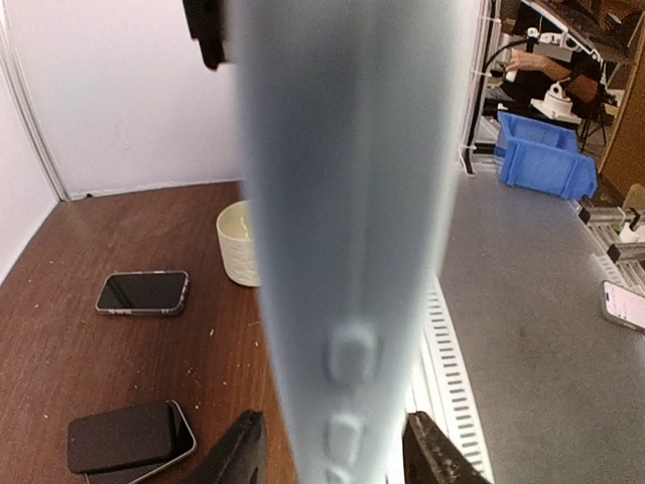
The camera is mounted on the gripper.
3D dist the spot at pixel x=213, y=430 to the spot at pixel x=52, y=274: 45.1 cm
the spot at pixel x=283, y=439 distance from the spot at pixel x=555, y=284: 45.1 cm
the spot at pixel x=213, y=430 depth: 32.1 cm
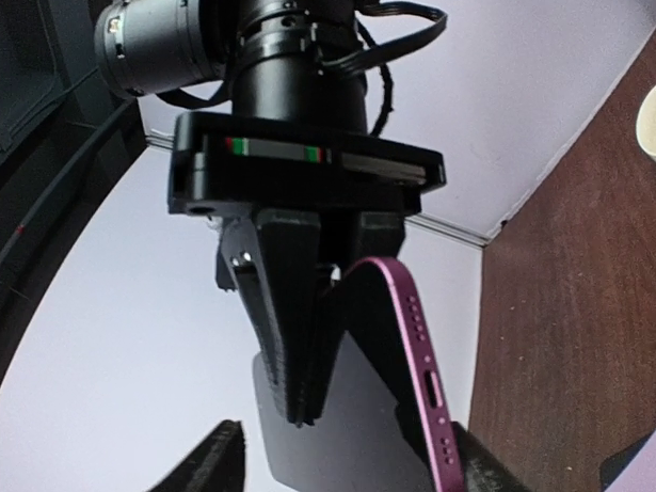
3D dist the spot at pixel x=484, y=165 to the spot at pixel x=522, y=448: 55.3 cm
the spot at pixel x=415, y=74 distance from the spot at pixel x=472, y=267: 47.9 cm
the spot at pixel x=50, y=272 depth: 258.0 cm
